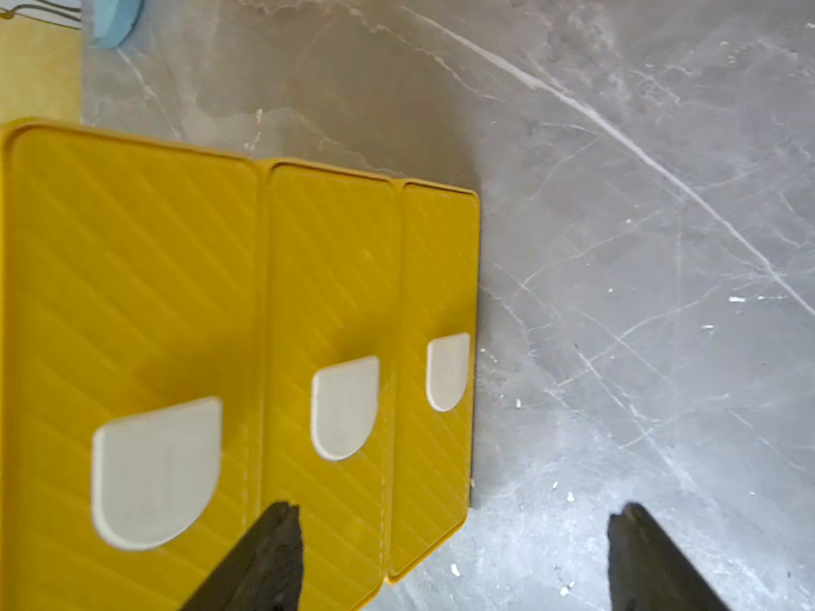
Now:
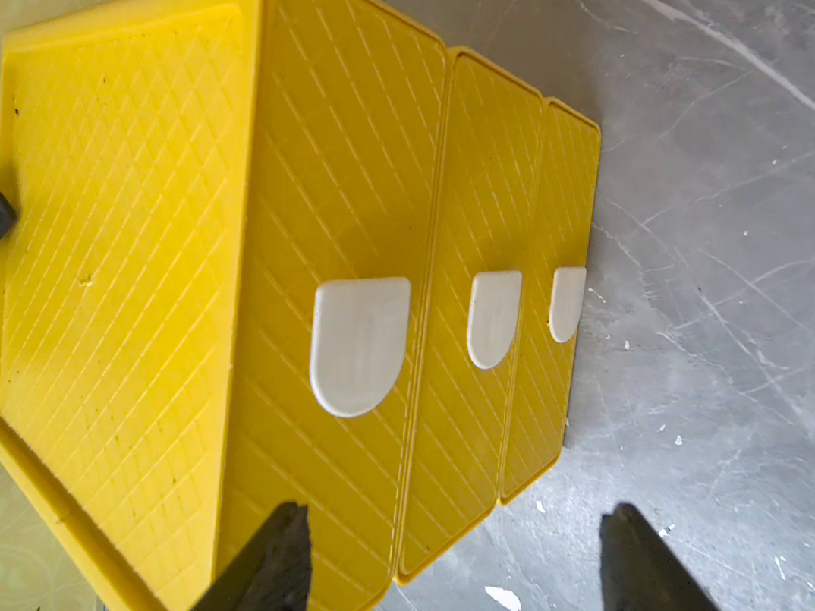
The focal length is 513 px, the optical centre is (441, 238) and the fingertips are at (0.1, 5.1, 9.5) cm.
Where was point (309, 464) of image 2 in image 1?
[119, 596]
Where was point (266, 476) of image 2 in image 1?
out of view
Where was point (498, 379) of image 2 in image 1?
[370, 461]
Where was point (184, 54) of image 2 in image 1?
out of view
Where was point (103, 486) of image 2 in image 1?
out of view
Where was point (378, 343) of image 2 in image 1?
[181, 467]
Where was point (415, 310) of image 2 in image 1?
[241, 420]
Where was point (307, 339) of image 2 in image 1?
[90, 482]
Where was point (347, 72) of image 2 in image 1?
[125, 215]
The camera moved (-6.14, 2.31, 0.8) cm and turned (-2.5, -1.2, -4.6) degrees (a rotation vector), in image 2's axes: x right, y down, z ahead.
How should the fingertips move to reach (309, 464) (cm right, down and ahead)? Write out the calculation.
In image 1: (119, 596)
Lens distortion: small
Without the rotation = (119, 596) rotated by (2.5, 1.2, 4.6) degrees = (117, 534)
Parallax in x = 117 - 309 = -192 px
Pixels from centre = 117 - 441 = -324 px
Depth = (focal length * move right - pixels from centre * move ahead) / parallax = (513 * (-6.14) - (-324) * 0.8) / (-192) = (-3149.82 - (-259.2)) / (-192) = -2890.62 / (-192) = 15.1 cm
Right of the camera ≈ -3.9 cm
Down from the camera ≈ 6.2 cm
Offset = (right, down, depth) - fingertips = (-3.9, 6.2, 15.1) - (0.1, 5.1, 9.5) = (-4.0, 1.1, 5.6) cm
Between the fingers? no
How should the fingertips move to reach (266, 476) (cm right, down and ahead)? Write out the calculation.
In image 1: out of view, so can't triangulate
Depth by eye ≈ 14.0 cm
Right of the camera ≈ -4.8 cm
Down from the camera ≈ 6.1 cm
Offset = (right, down, depth) - fingertips = (-4.8, 6.1, 14.0) - (0.1, 5.1, 9.5) = (-4.9, 1.0, 4.5) cm
Between the fingers? no
